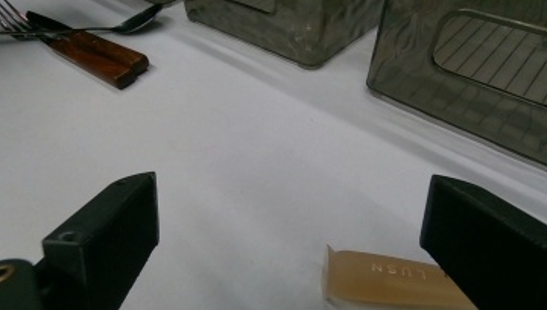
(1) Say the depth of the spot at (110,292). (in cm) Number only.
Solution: 6.5
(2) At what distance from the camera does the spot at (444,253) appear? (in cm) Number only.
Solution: 8.9
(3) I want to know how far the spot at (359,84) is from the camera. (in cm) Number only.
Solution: 22.6
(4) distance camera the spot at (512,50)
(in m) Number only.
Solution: 0.247
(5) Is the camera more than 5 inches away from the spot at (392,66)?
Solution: Yes
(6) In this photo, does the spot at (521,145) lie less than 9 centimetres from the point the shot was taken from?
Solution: No
